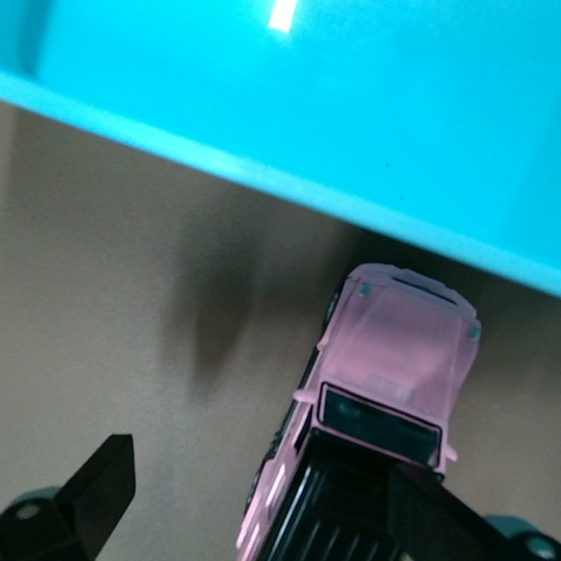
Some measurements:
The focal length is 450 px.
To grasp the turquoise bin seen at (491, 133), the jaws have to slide right.
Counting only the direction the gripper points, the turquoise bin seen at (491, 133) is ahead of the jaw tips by 1.7 cm.
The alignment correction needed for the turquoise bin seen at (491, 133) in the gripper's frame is 8.2 cm to the right and 11.4 cm up.
